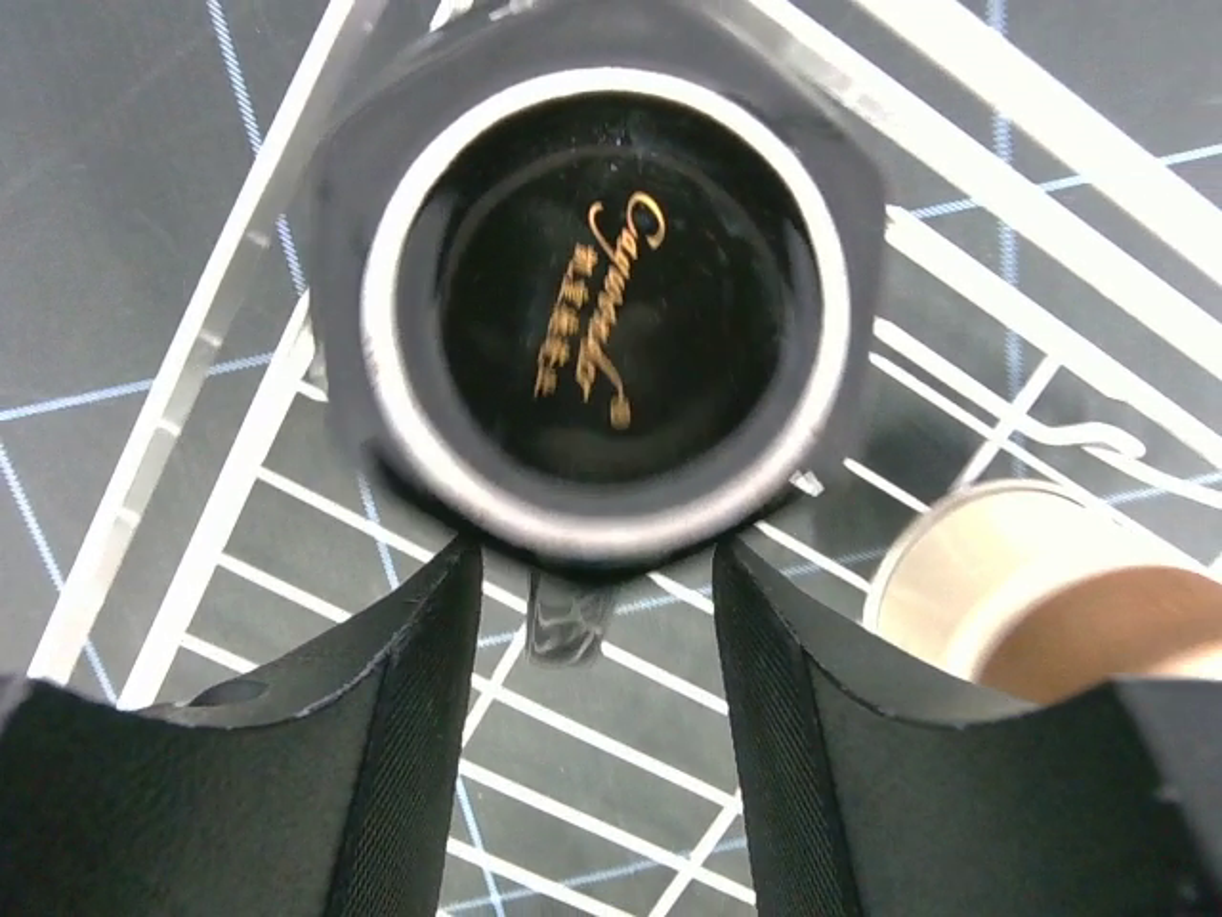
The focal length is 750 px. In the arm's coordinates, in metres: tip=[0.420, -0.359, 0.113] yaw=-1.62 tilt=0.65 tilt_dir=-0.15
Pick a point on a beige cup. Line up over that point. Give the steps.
Beige cup: at (1016, 587)
Where the gripper would land: (577, 455)
Offset right in the image ≈ 0.092 m
Offset up in the image ≈ -0.012 m
Image right, in the arm's axes = (cos(yaw), sin(yaw)) = (cos(-1.62), sin(-1.62)) = (-0.049, -0.999)
Image up, in the arm's axes = (-sin(yaw), cos(yaw)) = (0.999, -0.049)
Move = offset right · image right + offset up · image up = 0.092 · (-0.049, -0.999) + (-0.012) · (0.999, -0.049) = (-0.016, -0.091) m
New position = tip + move = (0.420, -0.359) + (-0.016, -0.091) = (0.404, -0.450) m
Distance to move = √((-0.016)² + (-0.091)²) = 0.092 m
Lined up before the move (within 0.02 m)? 0.092 ≥ 0.02, so no
